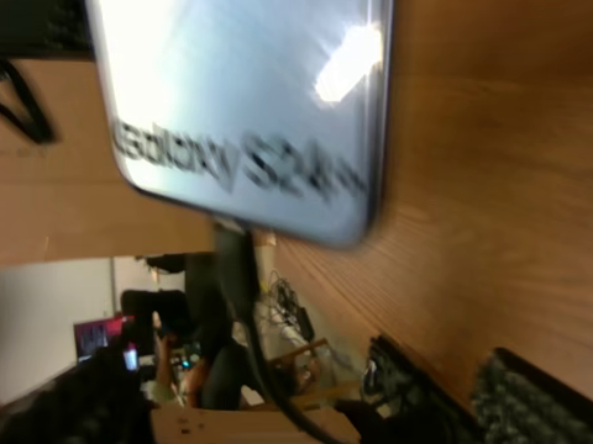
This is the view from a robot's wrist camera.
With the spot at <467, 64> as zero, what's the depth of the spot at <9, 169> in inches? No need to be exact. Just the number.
9
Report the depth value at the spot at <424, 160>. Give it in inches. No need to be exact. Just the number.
19
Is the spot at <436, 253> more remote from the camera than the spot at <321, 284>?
No.
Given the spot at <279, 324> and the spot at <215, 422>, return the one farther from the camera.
spot at <279, 324>
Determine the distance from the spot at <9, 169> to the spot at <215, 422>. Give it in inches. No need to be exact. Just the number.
23
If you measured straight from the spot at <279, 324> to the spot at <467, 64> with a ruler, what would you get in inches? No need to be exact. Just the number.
109
